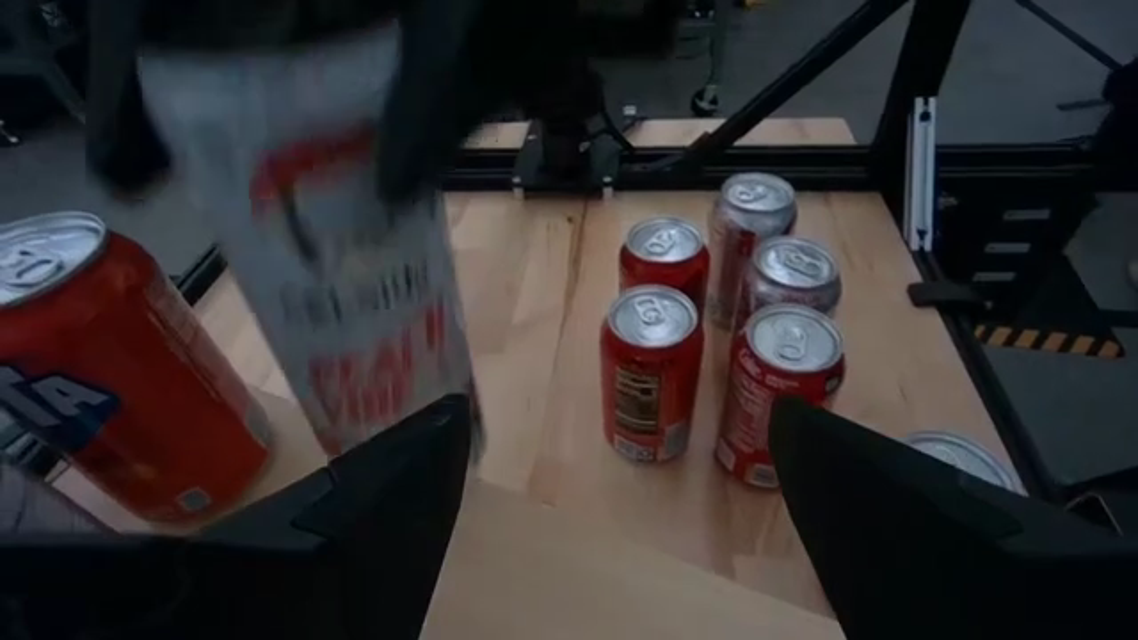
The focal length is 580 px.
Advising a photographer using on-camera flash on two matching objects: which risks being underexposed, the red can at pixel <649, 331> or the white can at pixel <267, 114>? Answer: The red can
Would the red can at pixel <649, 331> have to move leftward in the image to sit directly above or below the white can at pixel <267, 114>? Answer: Yes
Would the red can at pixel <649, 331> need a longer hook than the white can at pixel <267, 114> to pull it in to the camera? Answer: Yes
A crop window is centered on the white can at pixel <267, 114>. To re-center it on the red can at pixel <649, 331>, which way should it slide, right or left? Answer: Right
